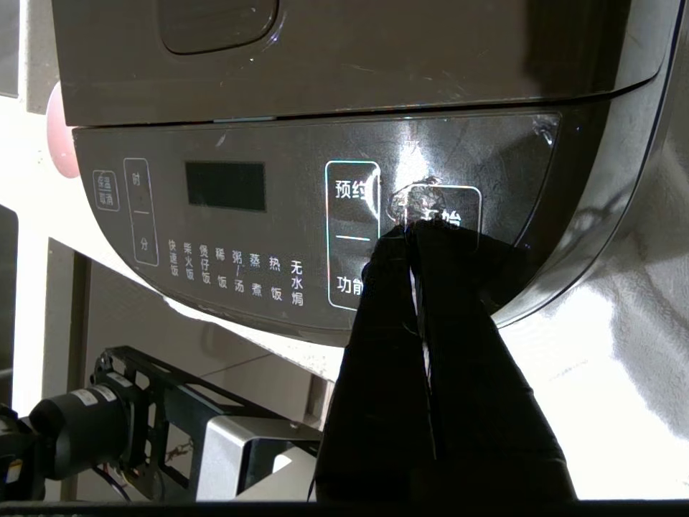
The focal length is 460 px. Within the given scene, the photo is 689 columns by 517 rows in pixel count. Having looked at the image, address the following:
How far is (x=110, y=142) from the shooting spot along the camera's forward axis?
21.7 centimetres

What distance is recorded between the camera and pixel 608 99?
0.103 m

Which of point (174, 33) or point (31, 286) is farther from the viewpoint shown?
point (31, 286)

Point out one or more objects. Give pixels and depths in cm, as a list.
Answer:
- start-like button (444, 212): 12.8 cm

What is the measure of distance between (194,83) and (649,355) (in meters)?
0.262

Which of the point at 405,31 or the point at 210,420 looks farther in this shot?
the point at 210,420

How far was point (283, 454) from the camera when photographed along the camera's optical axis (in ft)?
1.352

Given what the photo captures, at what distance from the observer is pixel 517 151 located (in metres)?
0.113

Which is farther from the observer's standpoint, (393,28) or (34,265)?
(34,265)

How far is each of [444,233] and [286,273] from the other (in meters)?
0.063

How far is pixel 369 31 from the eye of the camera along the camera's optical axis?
0.416ft

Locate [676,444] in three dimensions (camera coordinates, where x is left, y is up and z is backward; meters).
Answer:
(-0.182, -0.102, -0.239)

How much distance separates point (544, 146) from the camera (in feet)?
0.357

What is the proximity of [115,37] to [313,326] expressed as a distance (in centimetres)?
14.7

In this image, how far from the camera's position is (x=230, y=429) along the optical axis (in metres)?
0.444

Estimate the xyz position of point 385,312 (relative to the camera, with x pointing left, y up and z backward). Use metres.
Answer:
(-0.009, -0.012, -0.101)

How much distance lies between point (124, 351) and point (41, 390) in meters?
0.313

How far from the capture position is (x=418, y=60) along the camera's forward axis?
0.120m
